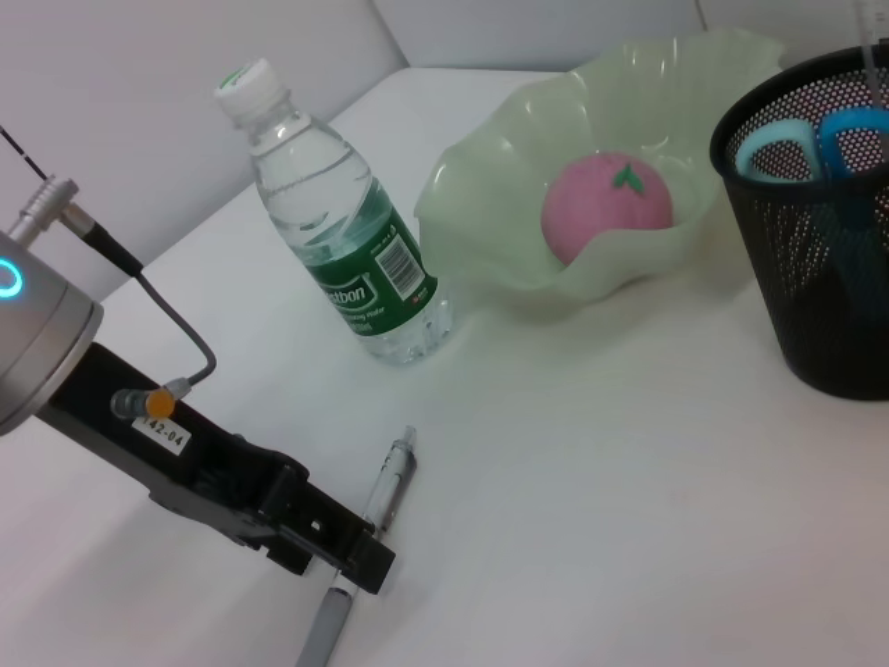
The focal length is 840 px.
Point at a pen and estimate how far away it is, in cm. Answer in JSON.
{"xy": [328, 624], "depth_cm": 35.8}
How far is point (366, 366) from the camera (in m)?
0.503
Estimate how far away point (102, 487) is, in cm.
54.5
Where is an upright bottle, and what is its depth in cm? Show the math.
Location: (336, 236)
Edge pixels: (233, 72), (431, 352)
Size in pixels = sqrt((431 - 233)^2 + (352 - 72)^2) = 343 px
Physical size ≈ 18.0 cm
Distance = focal length * physical size / size in pixels = 840 * 18.0 / 343 = 44.1 cm
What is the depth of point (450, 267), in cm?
44.6
